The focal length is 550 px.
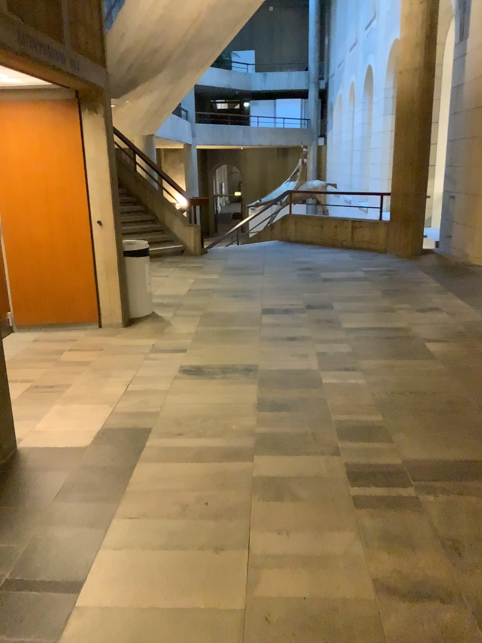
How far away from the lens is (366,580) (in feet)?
6.62

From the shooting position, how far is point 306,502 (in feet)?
8.16

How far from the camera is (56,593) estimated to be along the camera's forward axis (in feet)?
6.55

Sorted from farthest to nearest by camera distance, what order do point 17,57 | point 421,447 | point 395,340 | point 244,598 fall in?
point 395,340 → point 17,57 → point 421,447 → point 244,598

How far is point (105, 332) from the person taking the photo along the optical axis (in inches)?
196

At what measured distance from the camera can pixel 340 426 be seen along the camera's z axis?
10.5ft

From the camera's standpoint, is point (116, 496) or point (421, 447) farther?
point (421, 447)

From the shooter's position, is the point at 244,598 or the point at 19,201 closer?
the point at 244,598

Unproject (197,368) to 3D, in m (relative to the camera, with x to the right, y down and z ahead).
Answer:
(-0.32, 0.35, 4.10)

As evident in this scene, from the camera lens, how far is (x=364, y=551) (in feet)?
7.10

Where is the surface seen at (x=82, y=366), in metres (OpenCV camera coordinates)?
(-1.19, 0.34, 4.17)

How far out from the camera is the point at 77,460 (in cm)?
288

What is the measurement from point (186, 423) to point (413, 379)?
64.6 inches

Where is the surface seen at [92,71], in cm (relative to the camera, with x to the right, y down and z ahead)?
(-112, -189, 416)

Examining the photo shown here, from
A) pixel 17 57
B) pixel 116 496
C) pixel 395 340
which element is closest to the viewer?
pixel 116 496

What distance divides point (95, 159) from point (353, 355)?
9.10ft

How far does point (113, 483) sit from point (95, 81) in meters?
3.06

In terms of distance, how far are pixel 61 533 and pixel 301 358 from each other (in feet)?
7.81

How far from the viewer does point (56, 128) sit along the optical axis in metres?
4.74

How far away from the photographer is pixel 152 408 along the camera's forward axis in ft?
11.4

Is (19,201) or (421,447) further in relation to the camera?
(19,201)

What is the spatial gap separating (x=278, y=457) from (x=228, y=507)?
0.49m

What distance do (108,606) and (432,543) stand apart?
124cm
